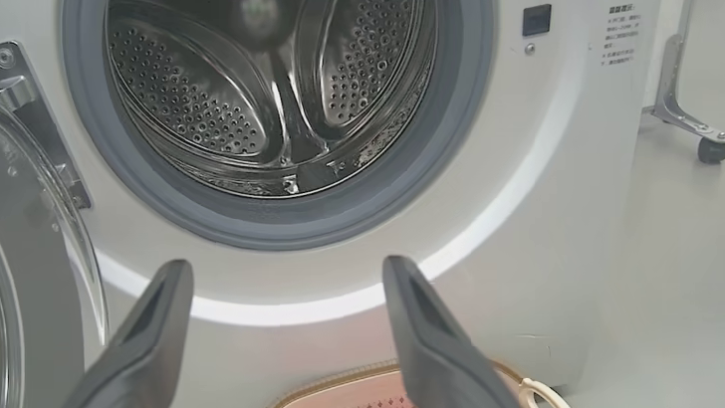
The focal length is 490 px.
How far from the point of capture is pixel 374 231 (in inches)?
16.19

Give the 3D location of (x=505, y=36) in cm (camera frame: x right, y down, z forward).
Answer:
(9.6, -11.5, 34.7)

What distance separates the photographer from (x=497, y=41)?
13.71 inches

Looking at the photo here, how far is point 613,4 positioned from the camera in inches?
13.30

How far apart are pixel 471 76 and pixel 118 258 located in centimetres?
29.7

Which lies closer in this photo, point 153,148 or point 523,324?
point 153,148

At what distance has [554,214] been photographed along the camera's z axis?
42.1 cm

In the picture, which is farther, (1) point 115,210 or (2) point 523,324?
(2) point 523,324

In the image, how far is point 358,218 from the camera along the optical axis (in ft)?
1.315

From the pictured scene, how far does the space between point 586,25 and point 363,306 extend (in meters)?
0.268

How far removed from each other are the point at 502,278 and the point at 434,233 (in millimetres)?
79

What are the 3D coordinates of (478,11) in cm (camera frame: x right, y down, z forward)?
(7.4, -12.5, 32.5)

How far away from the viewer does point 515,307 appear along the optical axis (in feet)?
1.538

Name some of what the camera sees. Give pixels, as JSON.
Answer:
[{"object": "drum", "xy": [281, 27]}]

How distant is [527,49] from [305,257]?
22.7 cm

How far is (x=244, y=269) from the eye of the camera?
399mm

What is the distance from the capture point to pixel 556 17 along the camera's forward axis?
340 millimetres
